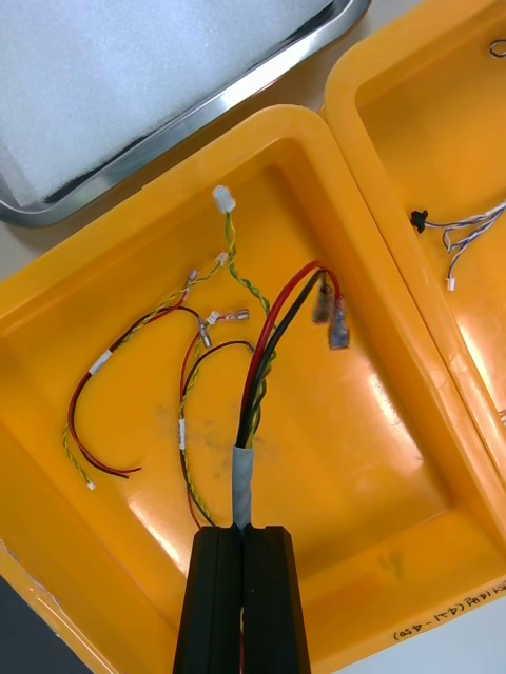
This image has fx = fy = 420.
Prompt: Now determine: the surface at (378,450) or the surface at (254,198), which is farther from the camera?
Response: surface at (378,450)

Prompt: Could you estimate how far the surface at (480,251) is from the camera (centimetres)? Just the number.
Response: 28.0

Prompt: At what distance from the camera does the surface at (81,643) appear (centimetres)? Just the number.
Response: 28.1

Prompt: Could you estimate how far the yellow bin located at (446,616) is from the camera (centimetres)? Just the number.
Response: 28.1

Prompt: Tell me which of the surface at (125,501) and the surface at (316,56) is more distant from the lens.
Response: surface at (125,501)

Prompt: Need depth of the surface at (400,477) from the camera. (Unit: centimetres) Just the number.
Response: 32.7

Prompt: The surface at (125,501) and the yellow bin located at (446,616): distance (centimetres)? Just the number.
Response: 24.3

